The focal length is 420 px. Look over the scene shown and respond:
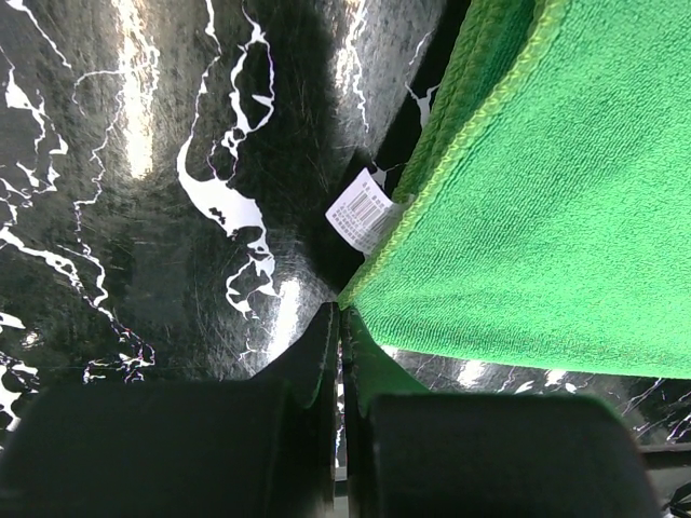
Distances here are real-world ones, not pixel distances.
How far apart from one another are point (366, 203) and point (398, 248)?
0.018 metres

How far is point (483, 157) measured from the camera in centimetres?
12.3

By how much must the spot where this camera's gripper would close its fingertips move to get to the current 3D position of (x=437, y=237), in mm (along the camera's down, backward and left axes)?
(-27, 11, -32)

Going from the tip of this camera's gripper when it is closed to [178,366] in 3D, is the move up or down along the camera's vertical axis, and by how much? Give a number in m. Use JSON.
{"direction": "down", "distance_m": 0.023}

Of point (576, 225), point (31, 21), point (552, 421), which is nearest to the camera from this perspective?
point (552, 421)

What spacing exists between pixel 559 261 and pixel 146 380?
0.555 feet

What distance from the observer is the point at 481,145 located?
0.120 m

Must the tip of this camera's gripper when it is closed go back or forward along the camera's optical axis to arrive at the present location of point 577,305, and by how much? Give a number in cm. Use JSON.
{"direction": "forward", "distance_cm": 2.0}

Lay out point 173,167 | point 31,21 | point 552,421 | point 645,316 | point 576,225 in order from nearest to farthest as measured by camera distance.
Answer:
1. point 552,421
2. point 31,21
3. point 173,167
4. point 576,225
5. point 645,316

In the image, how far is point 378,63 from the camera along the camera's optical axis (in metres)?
0.111

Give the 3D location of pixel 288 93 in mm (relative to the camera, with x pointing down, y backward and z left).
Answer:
(-45, -112, 16)

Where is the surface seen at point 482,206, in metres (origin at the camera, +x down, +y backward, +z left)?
(-0.018, -0.133, -0.043)

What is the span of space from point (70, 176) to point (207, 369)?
0.307 ft

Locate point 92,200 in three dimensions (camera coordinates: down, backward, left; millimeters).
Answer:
(-18, -121, 74)

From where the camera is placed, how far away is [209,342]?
0.166 meters

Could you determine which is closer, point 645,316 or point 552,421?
point 552,421

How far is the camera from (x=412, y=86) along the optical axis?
11.7 centimetres

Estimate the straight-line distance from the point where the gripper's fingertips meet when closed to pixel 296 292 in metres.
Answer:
0.021

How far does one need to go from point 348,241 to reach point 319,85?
0.163 ft

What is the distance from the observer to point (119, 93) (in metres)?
0.105

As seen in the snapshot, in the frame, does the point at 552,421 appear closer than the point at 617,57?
Yes

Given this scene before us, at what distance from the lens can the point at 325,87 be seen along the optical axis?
0.113 meters

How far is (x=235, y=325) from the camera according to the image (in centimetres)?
16.3

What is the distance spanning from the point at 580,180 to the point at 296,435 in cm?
12.5

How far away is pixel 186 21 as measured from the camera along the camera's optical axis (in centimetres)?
9.7

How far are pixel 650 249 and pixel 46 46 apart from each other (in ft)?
0.644

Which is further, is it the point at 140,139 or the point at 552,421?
the point at 140,139
